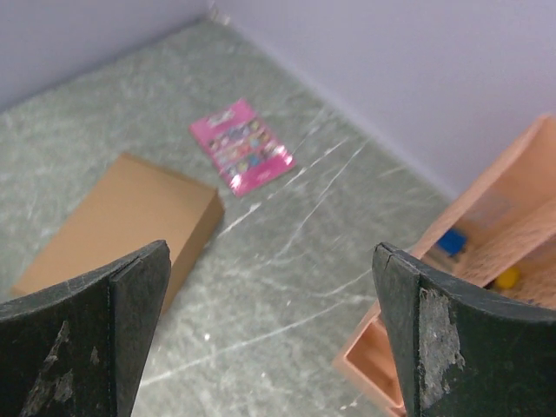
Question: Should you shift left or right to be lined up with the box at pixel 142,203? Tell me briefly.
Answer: From what I can see, left.

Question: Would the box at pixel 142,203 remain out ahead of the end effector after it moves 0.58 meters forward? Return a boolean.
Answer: False

